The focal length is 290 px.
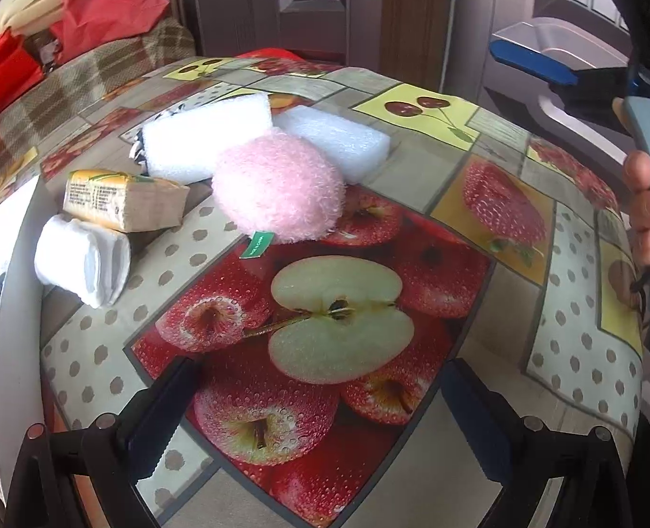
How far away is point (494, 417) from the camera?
0.065 meters

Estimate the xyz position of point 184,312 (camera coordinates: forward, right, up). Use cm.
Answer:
(12.5, -6.6, -2.2)

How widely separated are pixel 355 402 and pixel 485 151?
0.232 metres

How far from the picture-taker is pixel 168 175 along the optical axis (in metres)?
0.165

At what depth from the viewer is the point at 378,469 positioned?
0.280 ft

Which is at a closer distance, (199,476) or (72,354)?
(199,476)

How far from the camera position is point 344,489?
8.1 cm

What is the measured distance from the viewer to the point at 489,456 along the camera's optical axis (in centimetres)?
6.1

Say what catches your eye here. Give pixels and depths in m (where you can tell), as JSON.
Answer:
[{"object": "fruit-print tablecloth", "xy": [503, 331], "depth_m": 0.119}, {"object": "rolled white cloth", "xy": [83, 261], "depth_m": 0.103}, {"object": "white box", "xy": [14, 275]}, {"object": "yellow tissue pack", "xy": [125, 202], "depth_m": 0.115}]

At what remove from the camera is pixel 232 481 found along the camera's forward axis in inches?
3.19

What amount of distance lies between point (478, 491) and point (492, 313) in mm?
83

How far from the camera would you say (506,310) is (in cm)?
12.6

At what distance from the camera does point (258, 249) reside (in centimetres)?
13.3

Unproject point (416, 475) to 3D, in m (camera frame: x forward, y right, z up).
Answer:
(0.083, 0.034, -0.076)

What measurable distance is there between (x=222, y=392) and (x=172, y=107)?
0.344m

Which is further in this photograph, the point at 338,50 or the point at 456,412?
the point at 338,50

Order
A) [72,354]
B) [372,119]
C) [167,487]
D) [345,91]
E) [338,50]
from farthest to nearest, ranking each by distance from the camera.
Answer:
1. [338,50]
2. [345,91]
3. [372,119]
4. [72,354]
5. [167,487]

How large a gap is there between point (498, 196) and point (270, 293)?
16.8 cm
